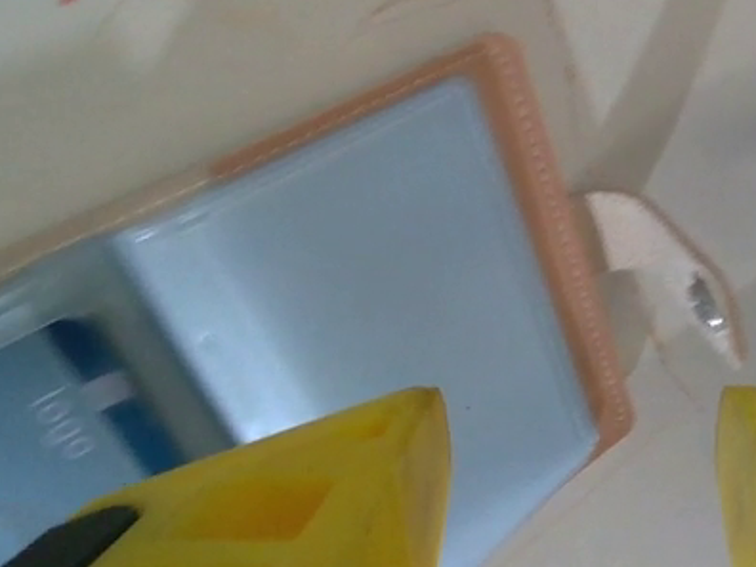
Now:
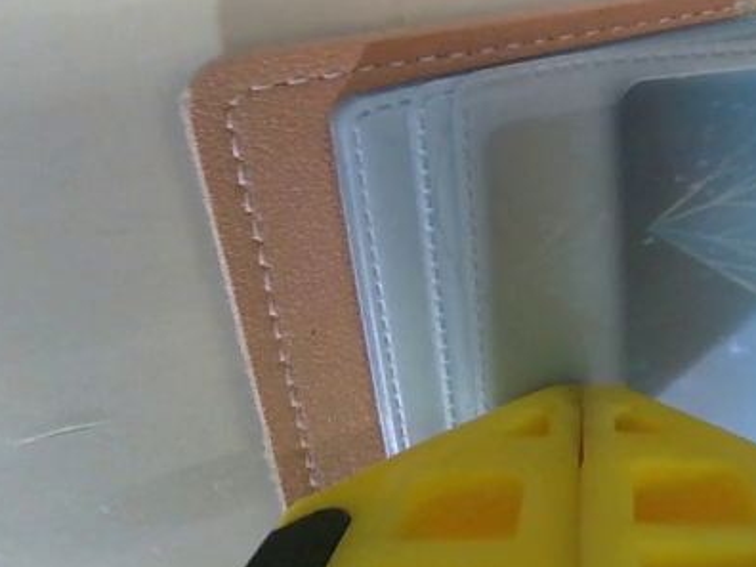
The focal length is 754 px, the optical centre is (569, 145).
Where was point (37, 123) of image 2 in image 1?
out of view
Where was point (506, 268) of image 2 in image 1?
out of view
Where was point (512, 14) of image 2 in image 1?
out of view
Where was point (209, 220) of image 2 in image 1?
out of view
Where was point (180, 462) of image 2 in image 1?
out of view
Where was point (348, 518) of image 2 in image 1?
on the gripper
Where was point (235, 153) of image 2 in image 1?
out of view
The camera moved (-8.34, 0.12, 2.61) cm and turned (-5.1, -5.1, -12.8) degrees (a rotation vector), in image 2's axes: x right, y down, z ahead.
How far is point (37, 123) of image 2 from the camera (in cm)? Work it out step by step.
Match in image 1: out of view, so can't triangulate
Depth by eye: about 6.4 cm
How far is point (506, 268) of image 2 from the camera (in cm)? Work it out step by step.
Match in image 1: out of view, so can't triangulate
Depth by eye: about 8.2 cm
